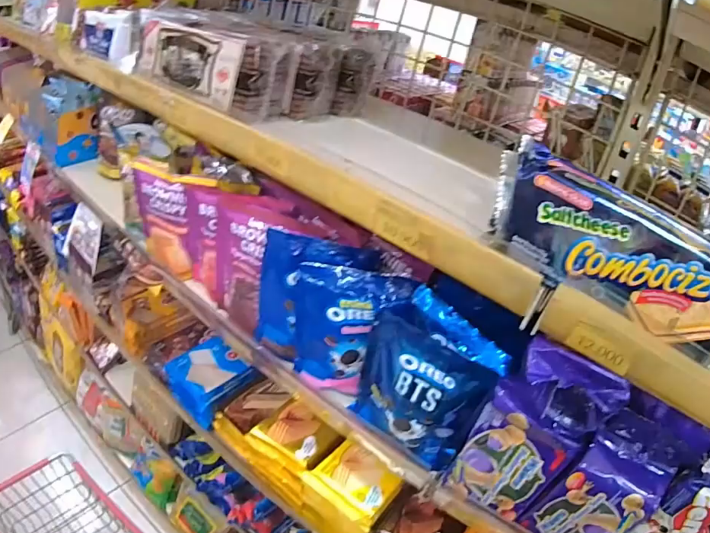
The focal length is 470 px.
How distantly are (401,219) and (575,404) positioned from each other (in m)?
0.205

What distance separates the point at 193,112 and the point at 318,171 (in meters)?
0.189

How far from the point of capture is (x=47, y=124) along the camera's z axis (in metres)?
0.767

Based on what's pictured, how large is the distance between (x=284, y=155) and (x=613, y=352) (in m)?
0.307

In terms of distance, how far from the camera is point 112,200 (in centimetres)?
75.7

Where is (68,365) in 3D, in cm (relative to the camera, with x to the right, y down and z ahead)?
(-80.0, 27.5, 111.1)

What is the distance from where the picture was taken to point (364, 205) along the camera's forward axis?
14.61 inches

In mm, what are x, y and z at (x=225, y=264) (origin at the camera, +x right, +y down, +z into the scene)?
(-154, -2, 543)

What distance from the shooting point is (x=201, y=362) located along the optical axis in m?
0.669

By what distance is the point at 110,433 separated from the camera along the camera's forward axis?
107.4cm

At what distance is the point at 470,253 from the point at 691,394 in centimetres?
19.6

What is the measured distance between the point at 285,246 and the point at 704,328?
15.81 inches

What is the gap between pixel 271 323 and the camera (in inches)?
20.55

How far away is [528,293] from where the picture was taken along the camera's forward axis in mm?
315

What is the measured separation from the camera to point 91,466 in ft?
3.703

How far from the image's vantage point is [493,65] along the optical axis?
61.8 centimetres

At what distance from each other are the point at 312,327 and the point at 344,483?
0.623 feet

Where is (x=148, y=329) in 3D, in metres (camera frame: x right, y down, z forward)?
(-0.359, 0.110, 0.754)
